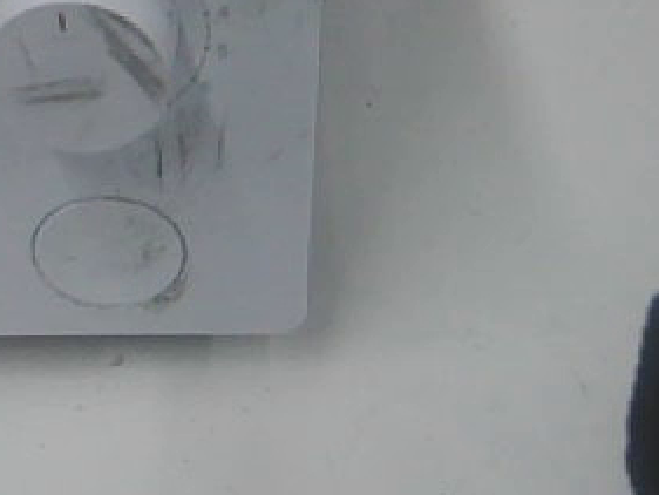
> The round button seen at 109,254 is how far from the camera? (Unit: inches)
about 10.9 inches
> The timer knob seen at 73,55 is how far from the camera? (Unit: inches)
about 8.8 inches
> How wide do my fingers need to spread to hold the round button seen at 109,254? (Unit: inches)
about 1.4 inches
